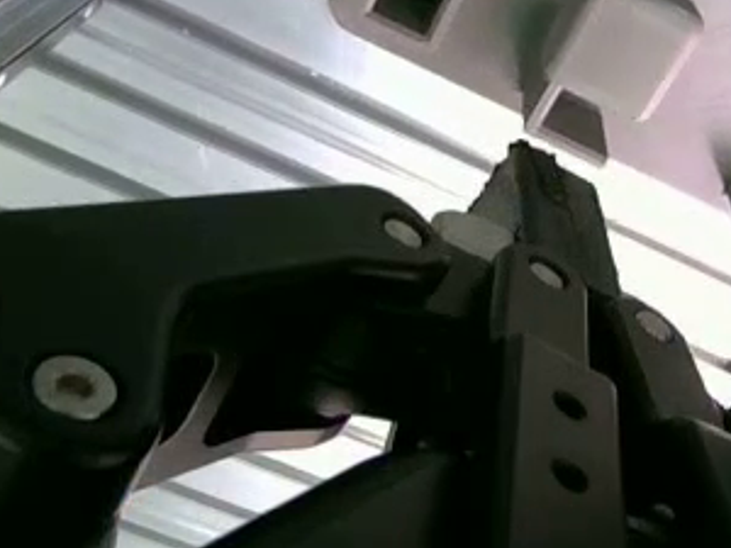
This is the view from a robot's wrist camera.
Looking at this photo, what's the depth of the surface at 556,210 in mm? 147
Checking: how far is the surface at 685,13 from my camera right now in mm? 208
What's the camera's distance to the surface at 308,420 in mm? 113
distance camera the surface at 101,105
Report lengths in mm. 400
